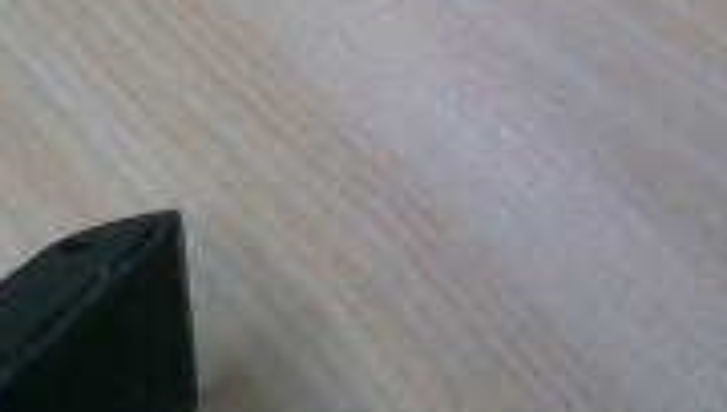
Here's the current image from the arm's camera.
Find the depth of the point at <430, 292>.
10.4 centimetres.
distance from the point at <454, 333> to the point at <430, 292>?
About 0.6 centimetres.
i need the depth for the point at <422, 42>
About 12.0 centimetres from the camera.
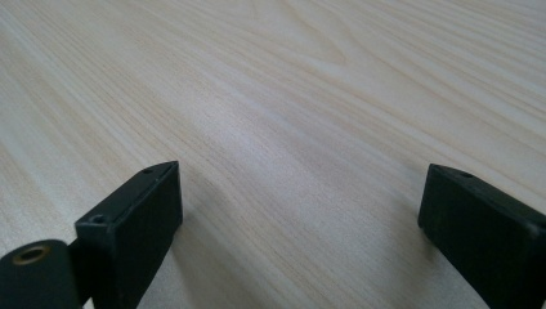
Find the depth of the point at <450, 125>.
12.0 centimetres.
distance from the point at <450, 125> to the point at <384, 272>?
About 7.1 centimetres.
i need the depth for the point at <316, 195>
About 10.5 centimetres from the camera.
